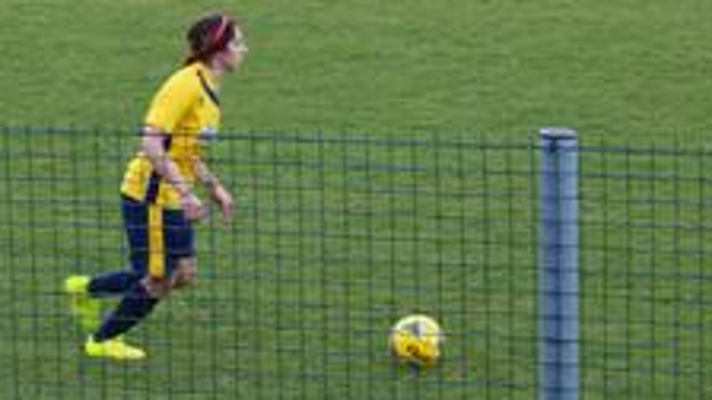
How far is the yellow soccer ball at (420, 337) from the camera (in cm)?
1053.1
